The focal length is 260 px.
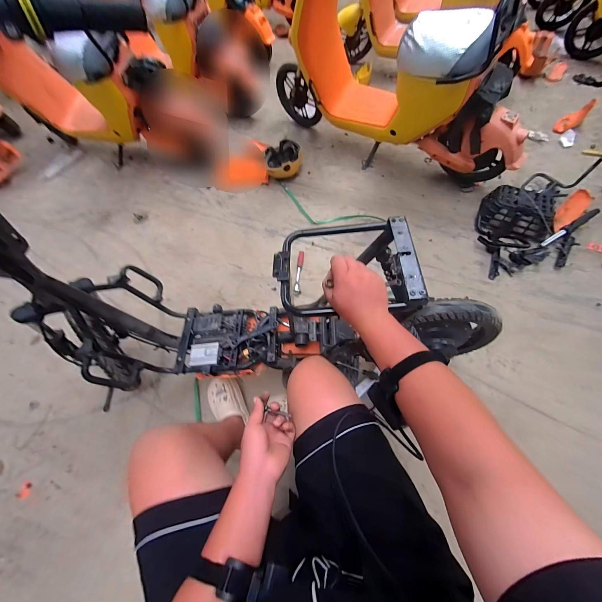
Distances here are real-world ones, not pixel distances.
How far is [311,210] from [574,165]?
1413 millimetres

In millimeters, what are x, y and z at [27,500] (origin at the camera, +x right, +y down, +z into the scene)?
(-893, 652, 863)

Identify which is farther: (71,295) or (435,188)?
(435,188)

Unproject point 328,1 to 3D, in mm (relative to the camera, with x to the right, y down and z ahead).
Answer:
(127, -1388, 1223)

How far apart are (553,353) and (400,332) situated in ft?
3.341

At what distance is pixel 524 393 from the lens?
1000 mm

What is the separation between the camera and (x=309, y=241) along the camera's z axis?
137.7cm

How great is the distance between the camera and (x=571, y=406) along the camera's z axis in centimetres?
97.1

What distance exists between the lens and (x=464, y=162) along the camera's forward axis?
1331 millimetres

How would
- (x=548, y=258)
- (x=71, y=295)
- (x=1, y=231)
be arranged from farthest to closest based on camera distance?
(x=548, y=258), (x=71, y=295), (x=1, y=231)

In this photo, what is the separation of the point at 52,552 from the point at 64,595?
0.122m

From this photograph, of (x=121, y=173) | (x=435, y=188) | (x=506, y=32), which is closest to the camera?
(x=506, y=32)

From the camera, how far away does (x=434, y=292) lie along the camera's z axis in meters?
1.217

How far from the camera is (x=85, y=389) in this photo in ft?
3.464

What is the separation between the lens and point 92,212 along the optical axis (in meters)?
1.609

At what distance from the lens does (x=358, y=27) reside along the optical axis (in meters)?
2.044

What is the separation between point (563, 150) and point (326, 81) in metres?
1.510

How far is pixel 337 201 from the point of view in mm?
1510

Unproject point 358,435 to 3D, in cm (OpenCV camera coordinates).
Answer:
(10.8, 25.3, 49.8)

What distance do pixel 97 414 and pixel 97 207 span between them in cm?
128.9

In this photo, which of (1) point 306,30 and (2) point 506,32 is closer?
(2) point 506,32

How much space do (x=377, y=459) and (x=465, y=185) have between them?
1.619m

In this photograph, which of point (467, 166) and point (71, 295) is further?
point (467, 166)
